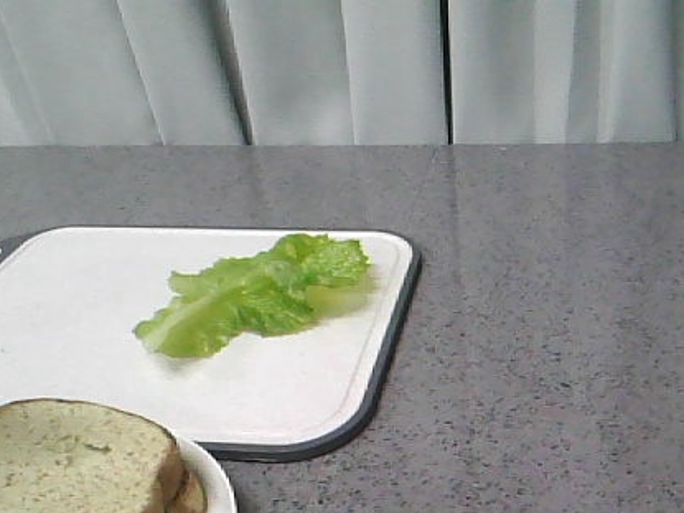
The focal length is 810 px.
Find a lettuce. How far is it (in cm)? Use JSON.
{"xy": [259, 292], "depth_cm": 51.5}
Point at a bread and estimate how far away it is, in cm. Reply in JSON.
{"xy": [71, 485], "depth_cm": 35.5}
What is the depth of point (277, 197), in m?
0.683
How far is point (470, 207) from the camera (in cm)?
64.7
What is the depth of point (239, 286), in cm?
52.0
